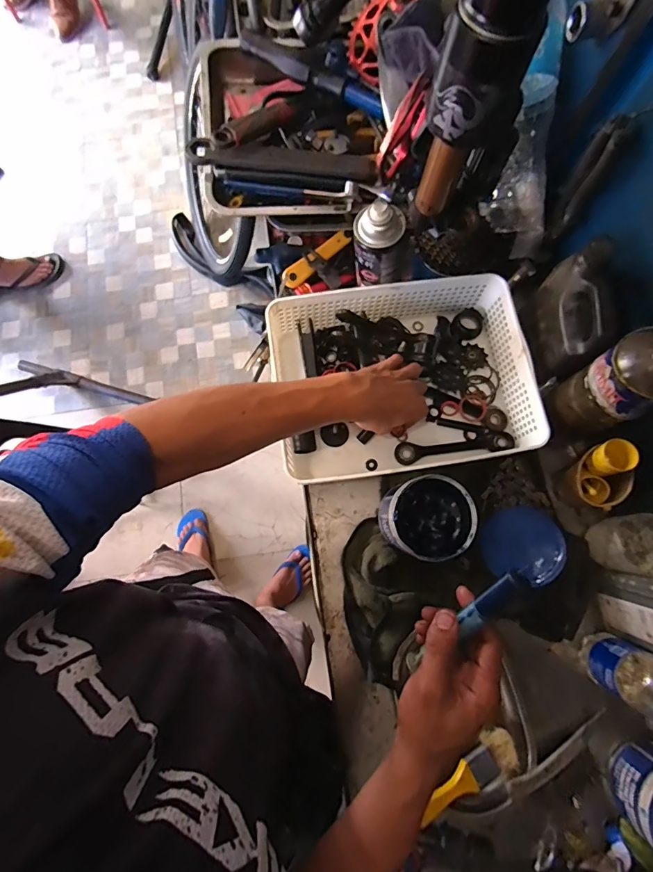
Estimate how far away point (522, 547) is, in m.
0.53
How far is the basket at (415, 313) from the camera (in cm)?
56.6
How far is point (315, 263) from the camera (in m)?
0.63
